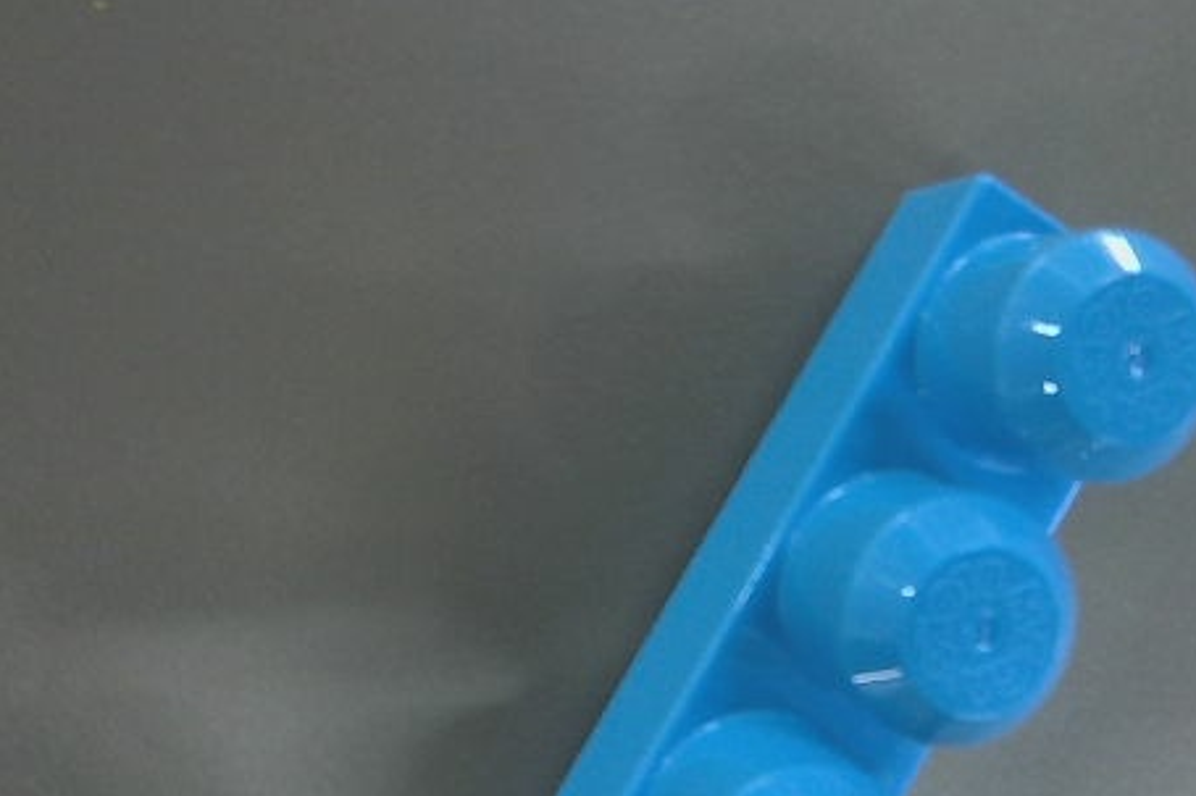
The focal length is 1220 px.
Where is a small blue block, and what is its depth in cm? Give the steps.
Position in the image: (868, 613)
Opposite edges: (688, 572), (979, 741)
Span in the image = sqrt((979 - 688)^2 + (741 - 572)^2) = 337 px
True span ≈ 3.9 cm
Depth = focal length * true span / span in the image = 1220 * 3.9 / 337 = 14.1 cm
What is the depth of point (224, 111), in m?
0.147
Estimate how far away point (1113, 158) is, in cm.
16.9
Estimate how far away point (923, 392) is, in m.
0.146
